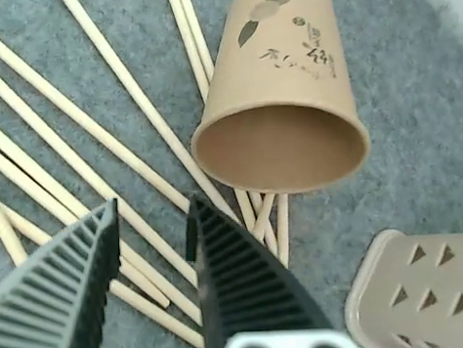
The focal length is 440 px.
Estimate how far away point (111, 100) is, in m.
0.210
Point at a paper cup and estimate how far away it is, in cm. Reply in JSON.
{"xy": [277, 87], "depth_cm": 16.3}
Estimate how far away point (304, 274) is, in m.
0.240
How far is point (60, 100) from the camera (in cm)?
19.4
